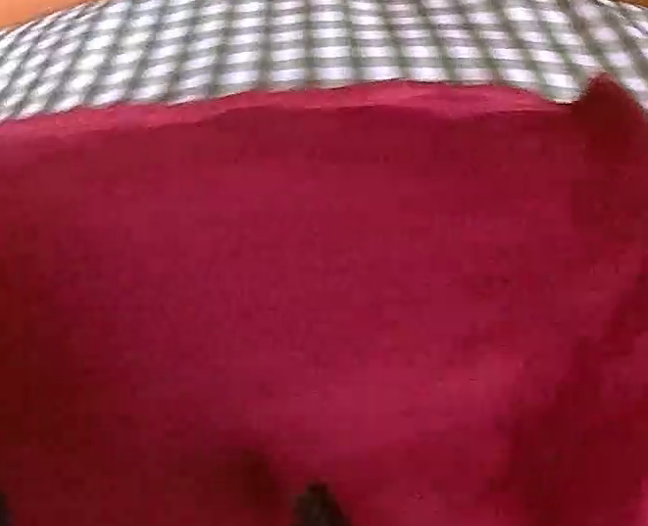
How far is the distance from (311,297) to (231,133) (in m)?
0.099

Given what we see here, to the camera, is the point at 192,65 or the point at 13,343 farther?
the point at 192,65

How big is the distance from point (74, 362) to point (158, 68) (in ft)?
0.817

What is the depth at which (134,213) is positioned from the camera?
0.234 m

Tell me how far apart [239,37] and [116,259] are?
23.2 centimetres

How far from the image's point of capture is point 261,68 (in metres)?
0.360

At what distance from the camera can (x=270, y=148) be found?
0.258 m

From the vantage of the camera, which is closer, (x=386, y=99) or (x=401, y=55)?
(x=386, y=99)

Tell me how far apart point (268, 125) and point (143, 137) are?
58mm

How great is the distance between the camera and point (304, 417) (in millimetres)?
175

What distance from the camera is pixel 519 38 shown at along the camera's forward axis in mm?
384

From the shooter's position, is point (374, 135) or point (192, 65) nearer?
point (374, 135)

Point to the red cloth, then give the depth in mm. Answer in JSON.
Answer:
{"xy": [247, 360], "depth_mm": 189}

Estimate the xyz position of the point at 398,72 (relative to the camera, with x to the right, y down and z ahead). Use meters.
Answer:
(0.050, -0.114, 0.350)

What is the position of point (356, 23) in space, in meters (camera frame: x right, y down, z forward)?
(0.031, -0.167, 0.398)

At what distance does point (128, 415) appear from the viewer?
0.571ft

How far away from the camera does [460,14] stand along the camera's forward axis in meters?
0.407

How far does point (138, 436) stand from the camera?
169mm
